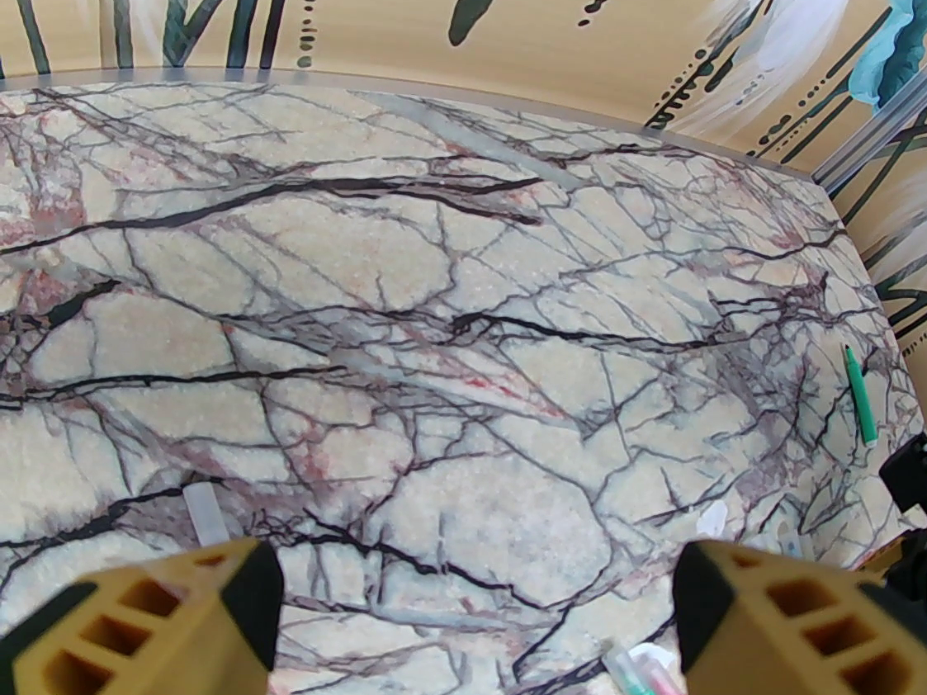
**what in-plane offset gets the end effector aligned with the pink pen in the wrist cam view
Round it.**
5 inches right / 9 inches down

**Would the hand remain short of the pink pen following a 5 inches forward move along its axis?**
No

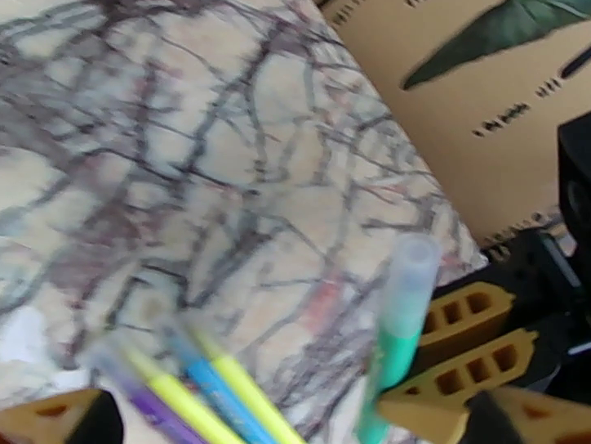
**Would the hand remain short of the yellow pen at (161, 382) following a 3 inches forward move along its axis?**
Yes

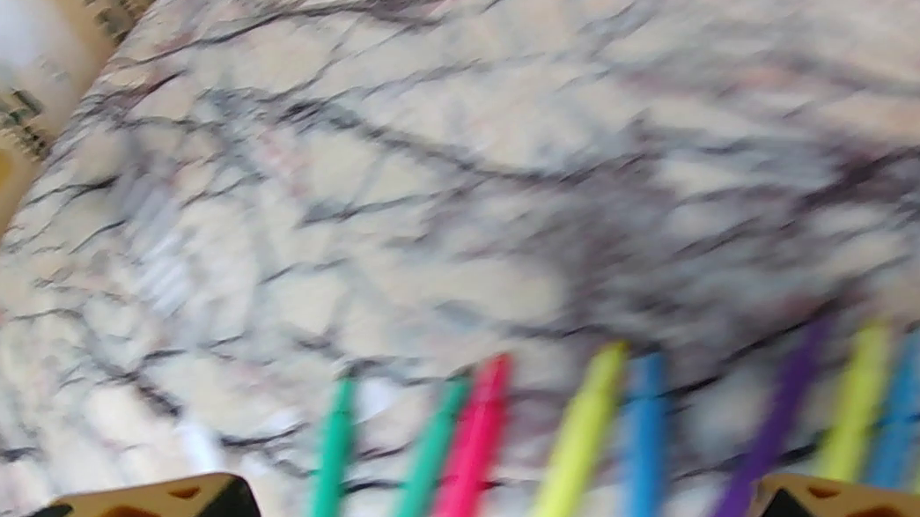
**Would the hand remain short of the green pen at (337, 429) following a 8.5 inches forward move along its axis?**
No

